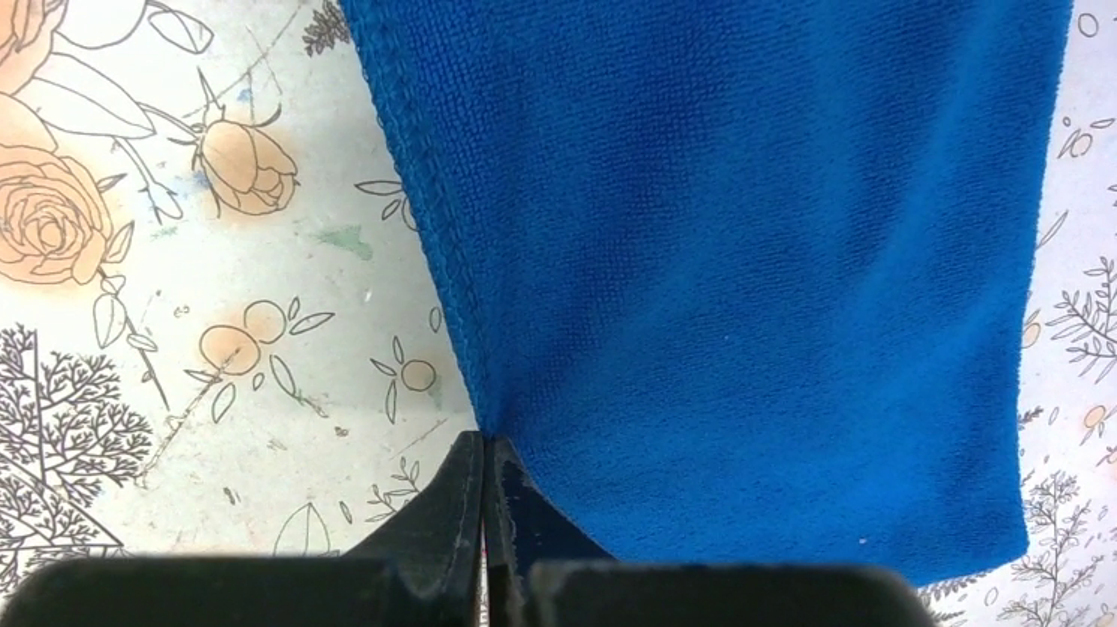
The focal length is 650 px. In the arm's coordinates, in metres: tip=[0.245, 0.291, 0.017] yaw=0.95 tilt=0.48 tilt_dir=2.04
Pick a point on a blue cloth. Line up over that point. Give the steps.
Blue cloth: pixel (722, 180)
Going straight down, the gripper lands at: (472, 413)
Gap right in the image ≈ 0.054 m
Gap up in the image ≈ 0.056 m
Image right, in the arm's axes = (cos(yaw), sin(yaw)) = (cos(0.95), sin(0.95)) = (0.582, 0.813)
Image up, in the arm's axes = (-sin(yaw), cos(yaw)) = (-0.813, 0.582)
Move = gap right × image right + gap up × image up = 0.054 × (0.582, 0.813) + 0.056 × (-0.813, 0.582) = (-0.014, 0.076) m
Goal = tip + move = (0.245, 0.291) + (-0.014, 0.076) = (0.231, 0.367) m
Length of the move = √((-0.014)² + 0.076²) = 0.077 m
Lined up before moving (within 0.02 m)? 0.077 ≥ 0.02, so no
